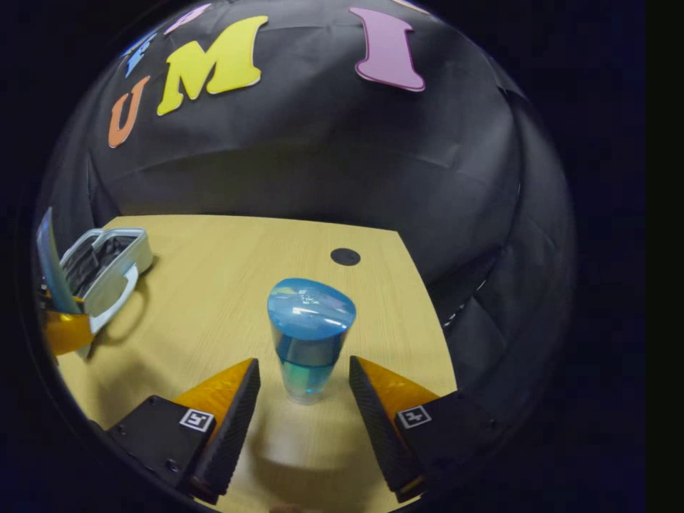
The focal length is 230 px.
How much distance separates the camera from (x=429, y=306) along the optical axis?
0.360 metres

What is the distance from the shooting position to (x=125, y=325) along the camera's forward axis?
22.1cm

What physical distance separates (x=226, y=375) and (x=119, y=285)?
1.052ft

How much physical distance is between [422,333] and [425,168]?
0.449m

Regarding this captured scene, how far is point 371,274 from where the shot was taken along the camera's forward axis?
1.345 feet

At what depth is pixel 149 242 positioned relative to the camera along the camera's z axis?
421mm

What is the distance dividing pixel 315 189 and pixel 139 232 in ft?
1.382

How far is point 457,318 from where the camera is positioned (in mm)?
854

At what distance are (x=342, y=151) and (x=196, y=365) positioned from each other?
55.2 centimetres

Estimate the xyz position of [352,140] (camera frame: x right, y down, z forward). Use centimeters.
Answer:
(3.7, -30.8, 49.0)

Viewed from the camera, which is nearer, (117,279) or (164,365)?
(164,365)

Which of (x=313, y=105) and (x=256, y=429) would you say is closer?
(x=256, y=429)

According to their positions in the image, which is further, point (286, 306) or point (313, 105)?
point (313, 105)

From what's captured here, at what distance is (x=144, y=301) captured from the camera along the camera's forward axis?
0.270 meters

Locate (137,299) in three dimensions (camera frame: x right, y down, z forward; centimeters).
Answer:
(-33.3, 7.3, 26.8)

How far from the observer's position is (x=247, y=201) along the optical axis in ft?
1.908

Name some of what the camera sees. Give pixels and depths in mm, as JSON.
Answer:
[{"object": "upright blue-capped bottle", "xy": [307, 335], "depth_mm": 89}]

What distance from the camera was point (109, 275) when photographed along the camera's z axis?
0.725 feet
